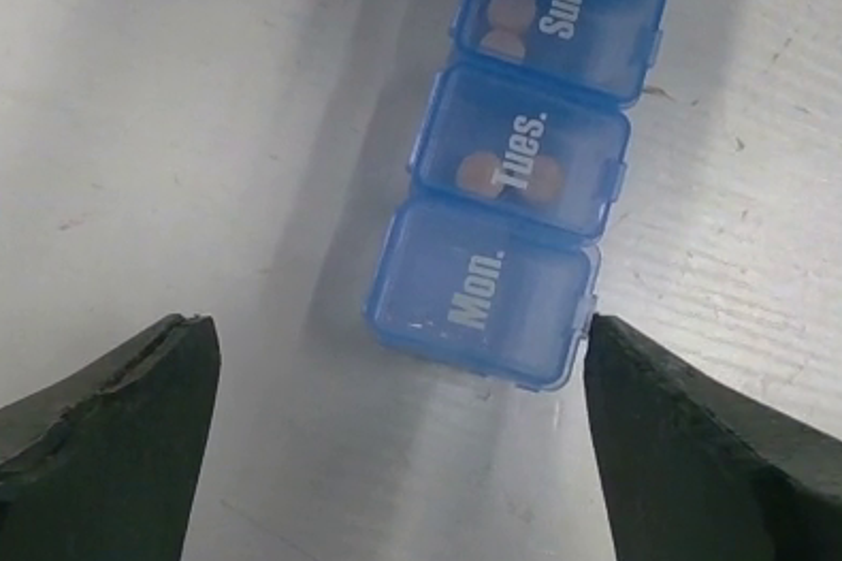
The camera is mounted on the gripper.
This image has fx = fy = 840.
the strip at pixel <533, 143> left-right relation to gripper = right
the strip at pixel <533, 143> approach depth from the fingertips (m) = 0.034
